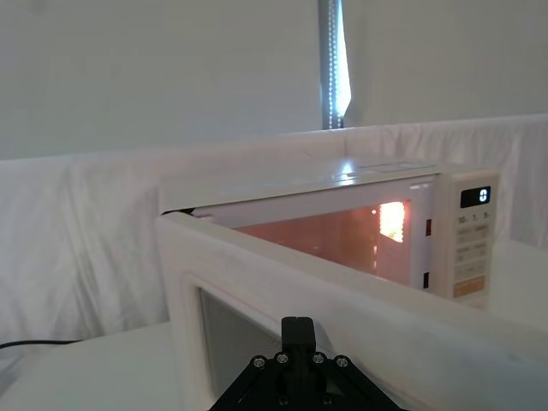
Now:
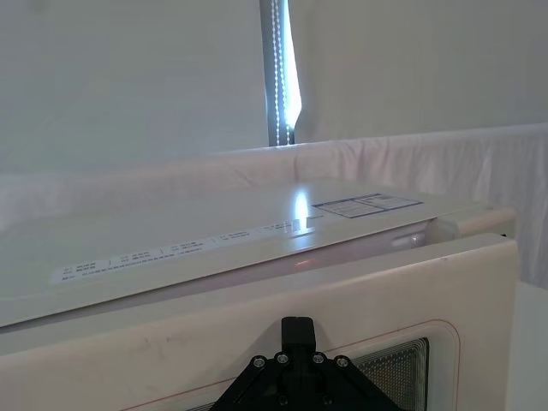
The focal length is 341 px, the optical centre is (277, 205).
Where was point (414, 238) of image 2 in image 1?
[425, 185]
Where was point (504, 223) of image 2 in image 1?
[489, 178]
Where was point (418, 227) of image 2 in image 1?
[427, 178]
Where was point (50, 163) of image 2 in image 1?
[158, 142]
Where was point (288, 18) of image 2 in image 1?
[342, 23]
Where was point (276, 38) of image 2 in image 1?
[331, 41]
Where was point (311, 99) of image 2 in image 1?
[359, 92]
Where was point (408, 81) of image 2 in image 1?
[447, 74]
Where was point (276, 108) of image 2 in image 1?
[330, 99]
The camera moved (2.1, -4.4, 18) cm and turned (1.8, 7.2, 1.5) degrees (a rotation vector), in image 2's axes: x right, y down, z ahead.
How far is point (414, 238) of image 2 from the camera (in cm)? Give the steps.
Match in image 1: (425, 185)
Lens distortion: small
With the camera's turn undone = (425, 185) rotated by (-1.8, -7.2, -1.5) degrees = (376, 193)
Disparity in y = 193 - 238 = -45 px
Pixels from centre = 193 - 205 = -12 px
Depth = (focal length * move down - pixels from centre * move ahead) / disparity = (341 * (-4.4) - (-12) * 18) / (-45) = (-1500.4 - (-216)) / (-45) = -1284.4 / (-45) = 28.5 cm
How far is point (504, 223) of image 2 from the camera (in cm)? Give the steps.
Match in image 1: (489, 178)
Lens distortion: small
With the camera's turn undone = (489, 178) rotated by (-1.8, -7.2, -1.5) degrees = (433, 186)
Disparity in x = 433 - 504 = -71 px
Pixels from centre = 433 - 277 = 156 px
Depth = (focal length * move right - pixels from centre * move ahead) / disparity = (341 * 2.1 - 156 * 18) / (-71) = (716.1 - 2808) / (-71) = -2091.9 / (-71) = 29.5 cm
